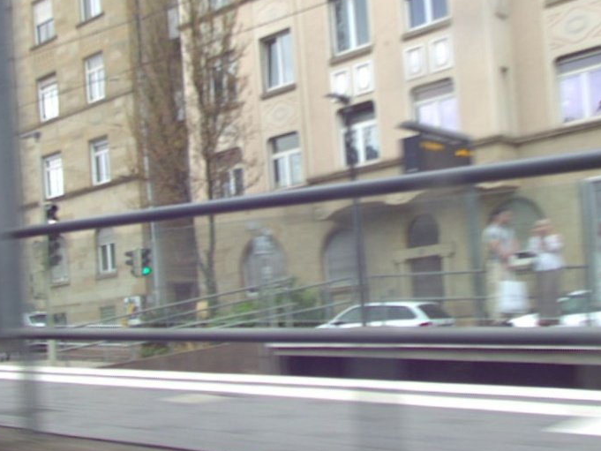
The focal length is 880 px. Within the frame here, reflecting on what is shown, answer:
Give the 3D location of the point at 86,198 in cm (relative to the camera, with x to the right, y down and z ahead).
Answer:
(-84, -10, 341)

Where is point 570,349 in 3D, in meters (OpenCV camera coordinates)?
(3.33, 1.51, 10.99)

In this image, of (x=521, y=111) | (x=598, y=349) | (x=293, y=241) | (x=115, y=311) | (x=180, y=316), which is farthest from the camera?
(x=521, y=111)

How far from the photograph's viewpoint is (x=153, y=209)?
3.16 m

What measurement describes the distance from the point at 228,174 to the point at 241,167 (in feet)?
0.47

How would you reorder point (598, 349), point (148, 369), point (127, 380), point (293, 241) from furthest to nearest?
point (598, 349) > point (148, 369) > point (127, 380) > point (293, 241)

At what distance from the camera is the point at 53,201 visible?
354cm

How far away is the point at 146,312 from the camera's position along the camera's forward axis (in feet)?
10.4

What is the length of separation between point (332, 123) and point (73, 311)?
23584 mm

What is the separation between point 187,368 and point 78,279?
4185 cm

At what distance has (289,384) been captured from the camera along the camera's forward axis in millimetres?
4561

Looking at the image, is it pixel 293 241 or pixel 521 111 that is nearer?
pixel 293 241

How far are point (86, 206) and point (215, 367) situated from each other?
97.3 inches

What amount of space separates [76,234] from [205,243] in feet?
2.03

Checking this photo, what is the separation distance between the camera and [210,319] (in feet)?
10.1

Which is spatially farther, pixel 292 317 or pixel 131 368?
pixel 131 368

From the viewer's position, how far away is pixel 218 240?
2.97 meters

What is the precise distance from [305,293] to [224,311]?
0.33 m

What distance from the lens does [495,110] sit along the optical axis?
76.7 ft

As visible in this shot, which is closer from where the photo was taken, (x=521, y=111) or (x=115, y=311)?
(x=115, y=311)

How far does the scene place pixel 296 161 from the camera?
9.07ft

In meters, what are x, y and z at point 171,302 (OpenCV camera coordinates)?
(-0.46, 0.27, 3.12)

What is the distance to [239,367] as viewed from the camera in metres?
5.64
